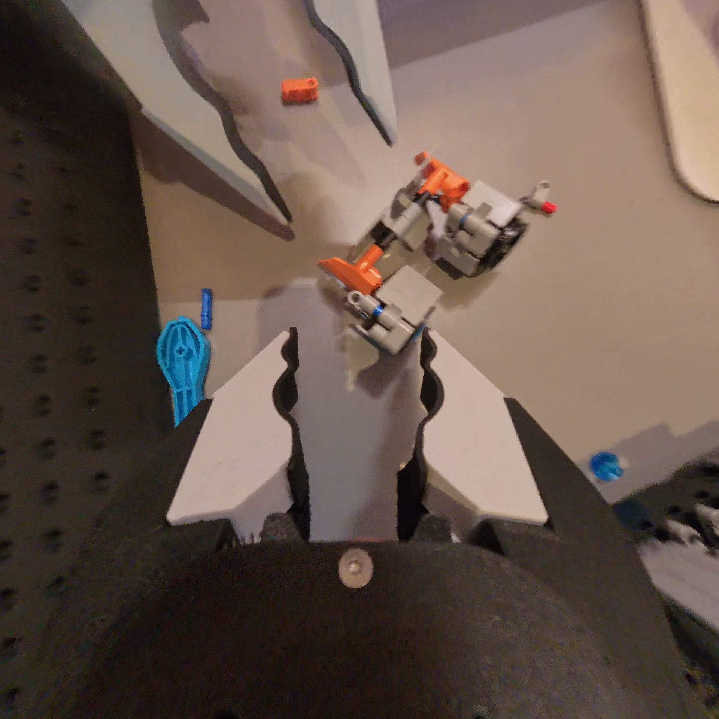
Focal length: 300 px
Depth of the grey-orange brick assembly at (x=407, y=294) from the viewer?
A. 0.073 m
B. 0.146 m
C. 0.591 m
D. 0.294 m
B.
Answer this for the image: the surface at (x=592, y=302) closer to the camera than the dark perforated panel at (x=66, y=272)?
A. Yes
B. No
B.
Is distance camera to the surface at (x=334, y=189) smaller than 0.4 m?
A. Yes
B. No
A.
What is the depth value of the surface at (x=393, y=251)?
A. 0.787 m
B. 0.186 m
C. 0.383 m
B.
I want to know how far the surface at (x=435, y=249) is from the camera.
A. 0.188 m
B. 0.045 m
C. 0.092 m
A.
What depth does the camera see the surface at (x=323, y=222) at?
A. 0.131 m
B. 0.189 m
B.
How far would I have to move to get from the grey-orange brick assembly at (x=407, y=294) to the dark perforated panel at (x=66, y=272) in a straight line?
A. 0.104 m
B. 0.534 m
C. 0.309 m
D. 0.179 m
D.
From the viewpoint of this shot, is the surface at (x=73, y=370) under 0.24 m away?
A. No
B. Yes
B.
